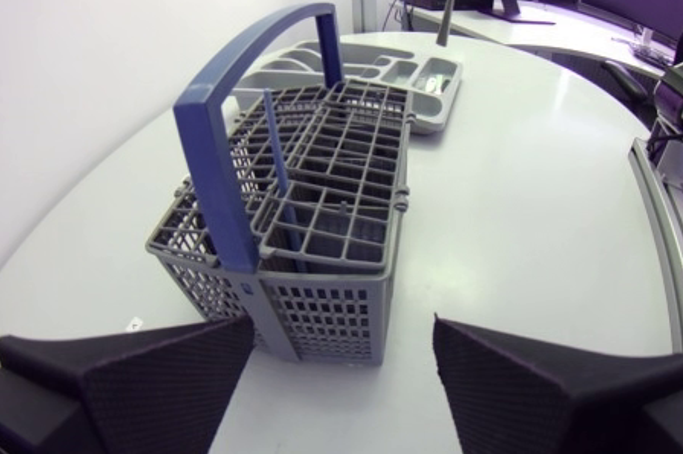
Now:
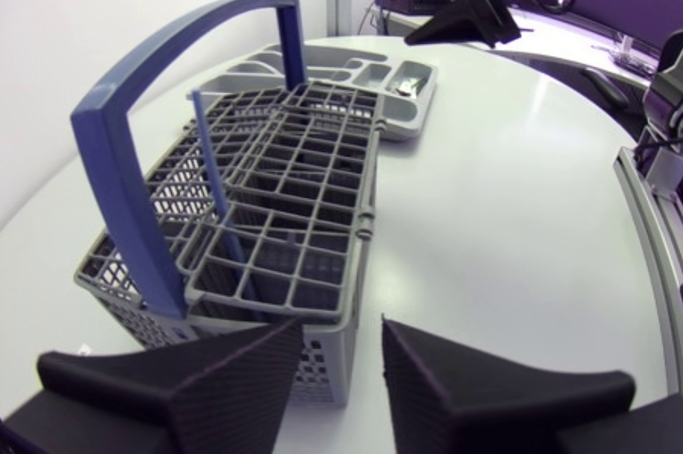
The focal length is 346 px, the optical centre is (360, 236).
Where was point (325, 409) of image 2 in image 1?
[363, 367]
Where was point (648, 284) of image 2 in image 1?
[657, 265]
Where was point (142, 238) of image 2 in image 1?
[229, 205]
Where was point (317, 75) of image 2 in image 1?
[349, 72]
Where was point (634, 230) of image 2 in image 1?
[647, 217]
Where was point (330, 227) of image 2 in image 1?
[372, 202]
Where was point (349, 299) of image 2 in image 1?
[391, 255]
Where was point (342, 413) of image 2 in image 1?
[377, 373]
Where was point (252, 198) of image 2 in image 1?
[307, 178]
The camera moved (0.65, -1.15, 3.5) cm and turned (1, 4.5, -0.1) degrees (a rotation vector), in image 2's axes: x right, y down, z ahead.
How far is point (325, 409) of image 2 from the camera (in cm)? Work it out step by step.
Same point in image 1: (363, 367)
Lens distortion: too large to triangulate
Depth ≈ 21.1 cm
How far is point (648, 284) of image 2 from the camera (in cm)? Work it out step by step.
Same point in image 1: (657, 265)
Lens distortion: too large to triangulate
Depth ≈ 27.7 cm
